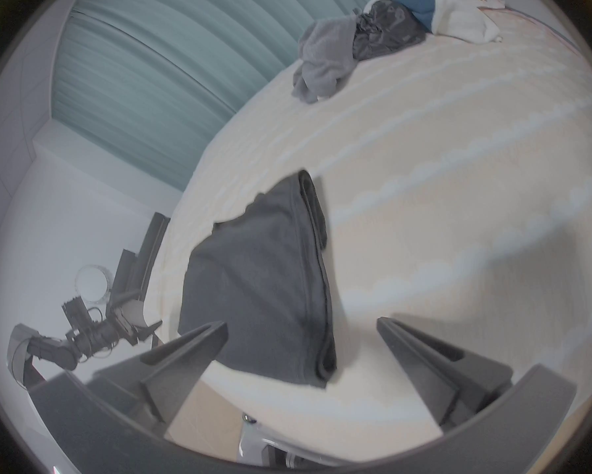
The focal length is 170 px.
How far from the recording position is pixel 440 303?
80 millimetres

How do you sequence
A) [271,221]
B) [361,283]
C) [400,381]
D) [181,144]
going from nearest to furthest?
[400,381], [361,283], [271,221], [181,144]

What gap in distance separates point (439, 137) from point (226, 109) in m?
1.766

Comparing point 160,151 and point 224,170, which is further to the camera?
point 160,151

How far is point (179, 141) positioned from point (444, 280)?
227.2 centimetres

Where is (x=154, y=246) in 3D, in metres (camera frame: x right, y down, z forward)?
(-1.895, 0.127, 1.887)

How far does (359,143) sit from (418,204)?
4.07 inches

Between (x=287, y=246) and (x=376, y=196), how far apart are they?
0.093 metres

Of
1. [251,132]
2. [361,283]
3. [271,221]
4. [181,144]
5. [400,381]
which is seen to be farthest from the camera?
[181,144]

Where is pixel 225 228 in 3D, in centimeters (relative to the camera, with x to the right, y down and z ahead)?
(-11.2, -1.4, 26.0)

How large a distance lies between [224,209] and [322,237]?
0.268 metres

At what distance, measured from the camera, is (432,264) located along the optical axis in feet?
0.301

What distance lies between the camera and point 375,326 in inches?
3.98

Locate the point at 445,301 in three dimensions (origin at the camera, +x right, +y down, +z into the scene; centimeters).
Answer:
(9.1, 3.9, 7.8)

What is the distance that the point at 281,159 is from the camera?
10.44 inches

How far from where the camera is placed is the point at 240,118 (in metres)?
0.800

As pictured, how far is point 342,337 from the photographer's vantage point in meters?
0.112

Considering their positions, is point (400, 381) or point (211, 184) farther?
point (211, 184)

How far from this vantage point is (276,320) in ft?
0.470

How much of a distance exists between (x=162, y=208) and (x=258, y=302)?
267.7 cm

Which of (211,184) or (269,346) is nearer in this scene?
(269,346)

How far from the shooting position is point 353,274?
0.126 m

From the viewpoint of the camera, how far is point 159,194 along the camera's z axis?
201.9cm
